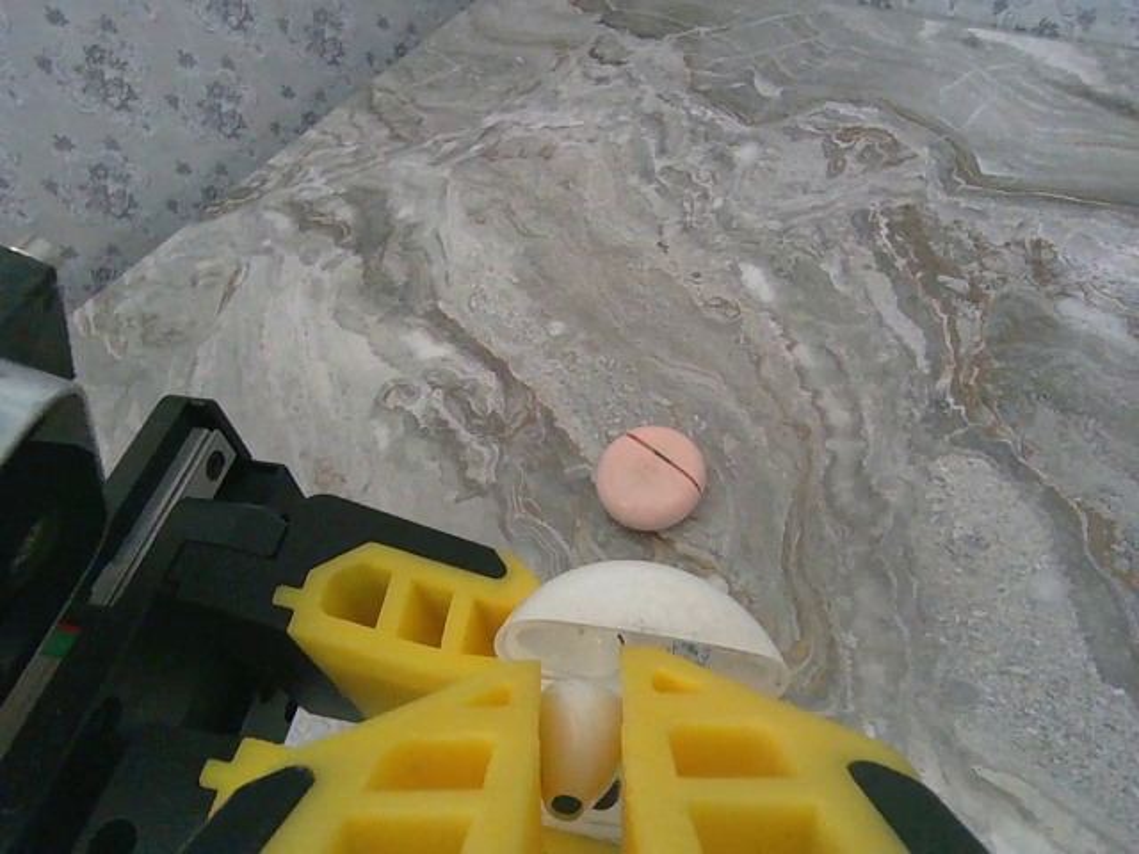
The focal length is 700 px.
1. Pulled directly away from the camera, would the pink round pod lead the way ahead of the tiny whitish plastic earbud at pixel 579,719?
Yes.
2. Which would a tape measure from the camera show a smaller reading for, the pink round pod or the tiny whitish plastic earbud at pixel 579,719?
The tiny whitish plastic earbud.
